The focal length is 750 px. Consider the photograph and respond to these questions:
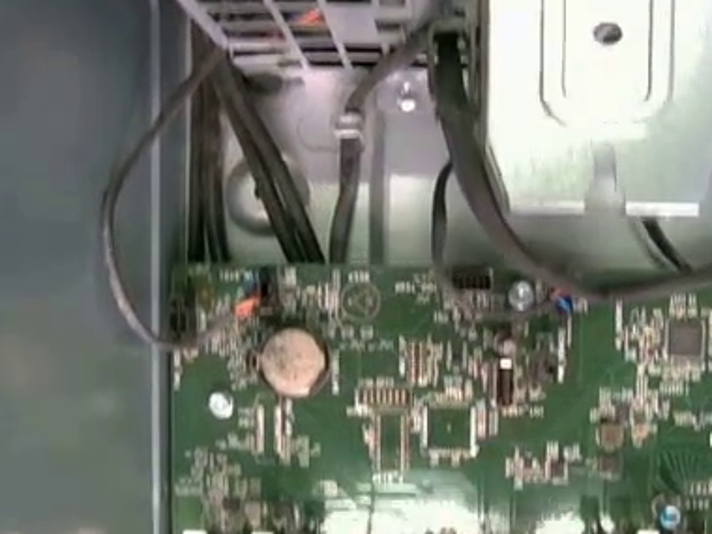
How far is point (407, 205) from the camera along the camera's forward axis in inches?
9.78

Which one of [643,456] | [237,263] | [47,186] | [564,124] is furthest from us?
[237,263]

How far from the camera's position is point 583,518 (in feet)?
0.735

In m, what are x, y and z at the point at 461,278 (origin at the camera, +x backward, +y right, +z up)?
(-0.229, 0.033, -0.004)

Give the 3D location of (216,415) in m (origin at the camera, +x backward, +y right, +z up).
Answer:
(-0.239, -0.044, -0.047)

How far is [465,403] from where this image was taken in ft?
0.753

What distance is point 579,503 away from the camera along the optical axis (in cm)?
22.4

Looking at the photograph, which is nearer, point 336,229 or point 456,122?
point 456,122

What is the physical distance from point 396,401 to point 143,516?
8.4 centimetres

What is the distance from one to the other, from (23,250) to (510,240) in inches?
4.17

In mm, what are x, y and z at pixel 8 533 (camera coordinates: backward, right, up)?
(-158, -72, -56)

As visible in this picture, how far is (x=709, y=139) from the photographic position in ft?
0.477

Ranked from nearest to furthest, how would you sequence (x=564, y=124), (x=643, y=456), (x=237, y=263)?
(x=564, y=124), (x=643, y=456), (x=237, y=263)

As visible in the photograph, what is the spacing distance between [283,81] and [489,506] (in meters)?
0.155

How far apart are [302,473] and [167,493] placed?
0.143 ft

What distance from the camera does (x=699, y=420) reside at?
221 mm

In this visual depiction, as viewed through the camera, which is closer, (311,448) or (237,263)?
(311,448)

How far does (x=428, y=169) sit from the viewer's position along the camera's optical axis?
0.248 m

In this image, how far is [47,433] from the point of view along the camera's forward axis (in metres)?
0.174

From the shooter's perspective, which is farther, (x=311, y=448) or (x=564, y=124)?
(x=311, y=448)

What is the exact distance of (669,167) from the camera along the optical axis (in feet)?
0.479

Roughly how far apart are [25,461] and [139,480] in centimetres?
6.2

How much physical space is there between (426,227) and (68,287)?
0.368 feet
